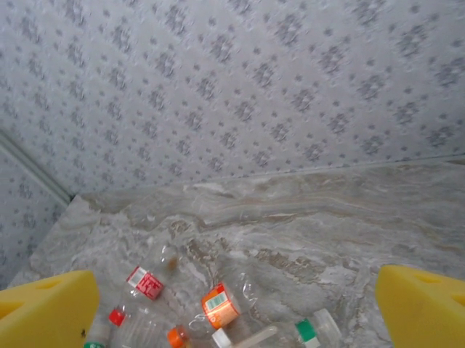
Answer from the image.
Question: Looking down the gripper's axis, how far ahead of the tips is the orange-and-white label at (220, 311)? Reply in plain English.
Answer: To be level with the orange-and-white label at (220, 311), the gripper must still advance 0.216 metres.

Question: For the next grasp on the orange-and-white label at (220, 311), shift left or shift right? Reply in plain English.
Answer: The side of the gripper that the orange-and-white label at (220, 311) is on is the left.

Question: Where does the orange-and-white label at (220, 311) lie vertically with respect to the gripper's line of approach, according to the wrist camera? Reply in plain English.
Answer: The gripper's vertical error to the orange-and-white label at (220, 311), expressed in its own frame, is 0.283 metres down.

